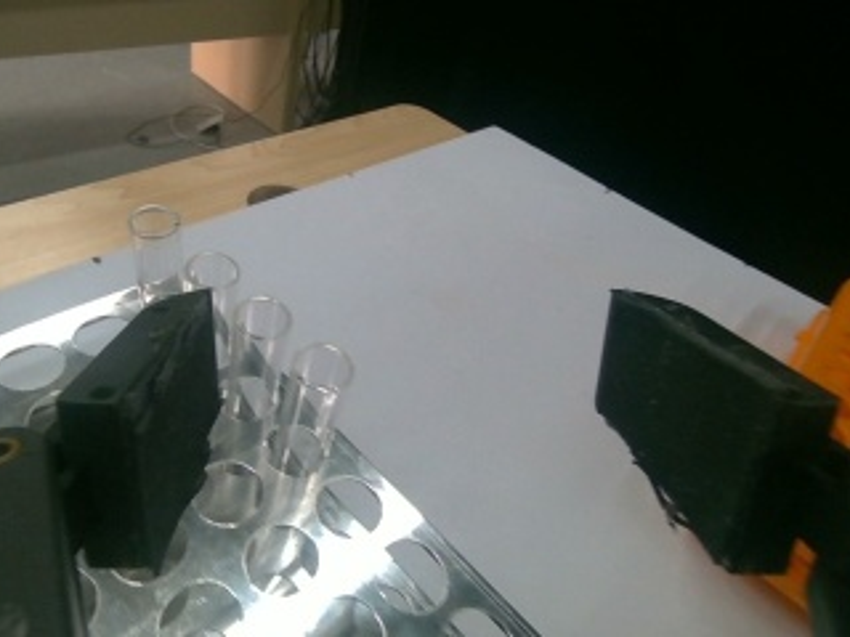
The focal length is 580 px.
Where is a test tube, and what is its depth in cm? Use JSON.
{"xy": [152, 218], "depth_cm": 17.2}
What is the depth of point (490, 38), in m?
1.209
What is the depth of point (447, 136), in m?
0.561
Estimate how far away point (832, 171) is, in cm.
81.8
